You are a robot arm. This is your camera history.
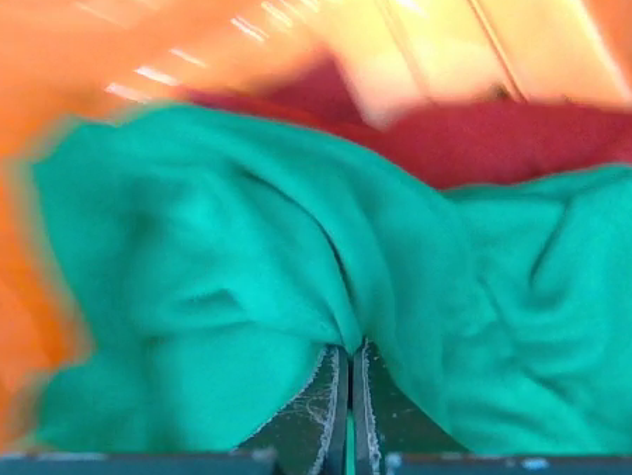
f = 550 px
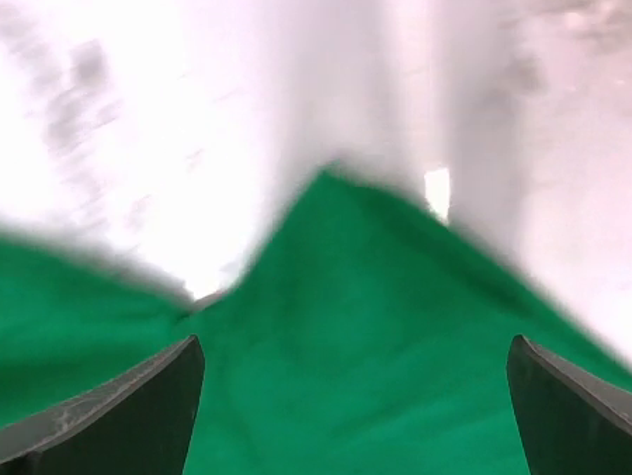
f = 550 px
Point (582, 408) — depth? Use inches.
3.8 inches
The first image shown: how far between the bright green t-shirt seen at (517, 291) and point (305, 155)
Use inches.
3.0 inches
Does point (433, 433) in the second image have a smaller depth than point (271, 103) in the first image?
yes
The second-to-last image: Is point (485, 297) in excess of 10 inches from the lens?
no
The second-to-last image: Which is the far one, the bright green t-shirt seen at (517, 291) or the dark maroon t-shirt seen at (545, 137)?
the dark maroon t-shirt
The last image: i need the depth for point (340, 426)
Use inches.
7.5 inches
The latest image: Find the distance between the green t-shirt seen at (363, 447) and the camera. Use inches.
7.5 inches
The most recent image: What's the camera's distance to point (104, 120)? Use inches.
6.8 inches
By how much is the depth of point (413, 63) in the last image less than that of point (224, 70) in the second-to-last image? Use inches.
2.9 inches
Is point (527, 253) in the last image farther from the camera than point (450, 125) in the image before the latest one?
no
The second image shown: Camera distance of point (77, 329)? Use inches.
7.4 inches
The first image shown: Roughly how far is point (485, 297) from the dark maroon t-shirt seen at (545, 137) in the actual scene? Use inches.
2.8 inches
